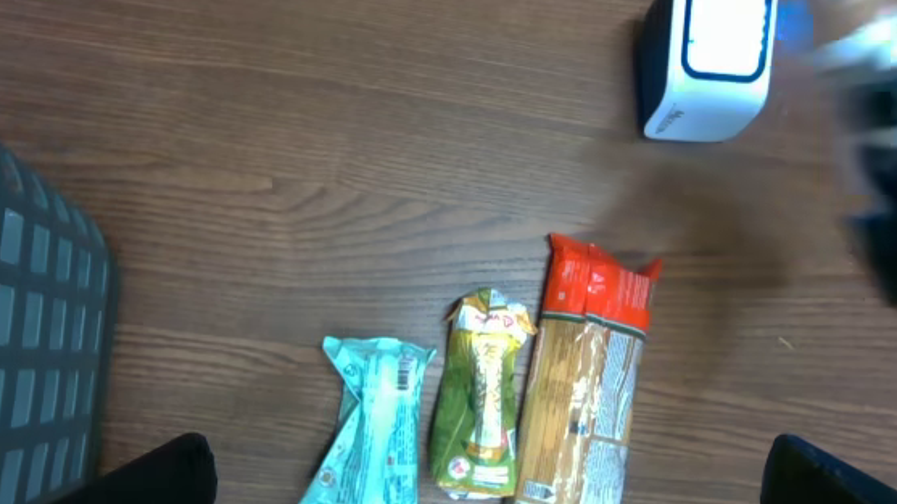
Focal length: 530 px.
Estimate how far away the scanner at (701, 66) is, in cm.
43.2
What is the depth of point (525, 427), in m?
0.376
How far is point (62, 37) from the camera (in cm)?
39.4
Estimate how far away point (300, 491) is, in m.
0.364
